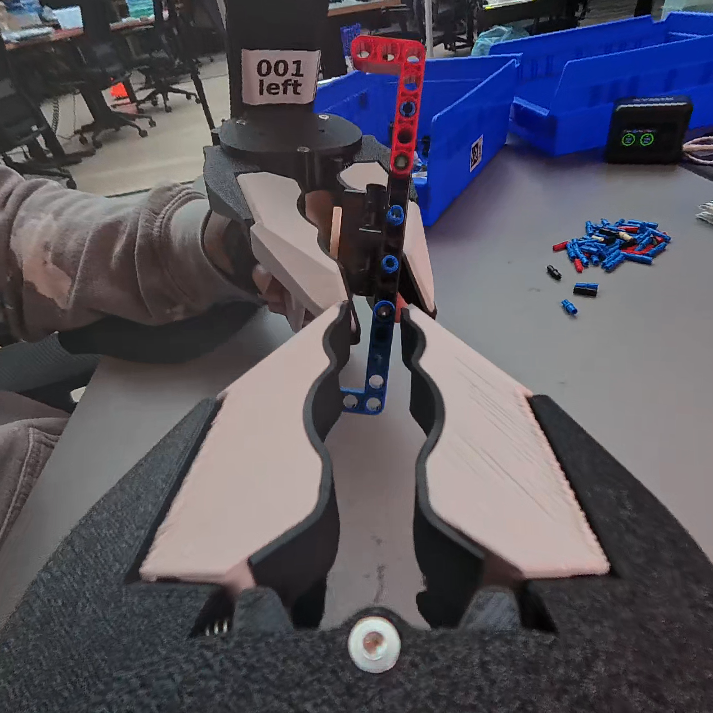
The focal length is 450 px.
**What's the depth to pixel x=650, y=41?**
25.7 inches or so.

**Can you tell if pixel x=566, y=272 is closer to the camera than pixel x=280, y=42? Answer yes or no.**
no

**Quick one: pixel x=459, y=125 nearer the lens than pixel x=521, y=615? Answer yes or no.**
no

**Tell me the distance between the camera and pixel x=555, y=187.**
Close to 18.8 inches.

**distance camera pixel x=74, y=561**
Depth: 2.6 inches.

